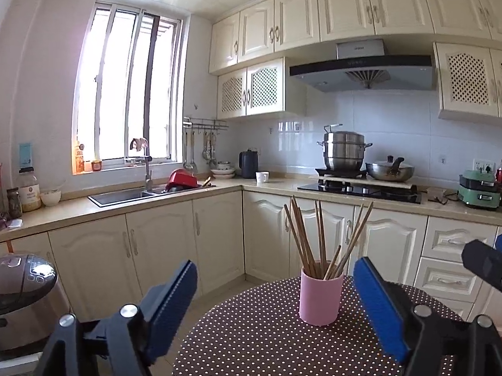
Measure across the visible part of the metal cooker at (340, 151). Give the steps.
Physical size ≈ 26.9 cm
Endpoints: (331, 170), (350, 131)
Size in the image = √((350 − 331)² + (170 − 131)²) = 43 px
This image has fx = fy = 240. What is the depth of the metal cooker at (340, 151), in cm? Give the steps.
Distance from the camera = focal length × physical size / size in the image = 240 × 26.9 / 43 = 150.1 cm
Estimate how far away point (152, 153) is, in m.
1.708
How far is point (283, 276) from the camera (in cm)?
157.8
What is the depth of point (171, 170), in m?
1.779
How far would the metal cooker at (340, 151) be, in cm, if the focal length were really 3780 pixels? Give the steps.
Distance from the camera = focal length × physical size / size in the image = 3780 × 26.9 / 43 = 2364.7 cm
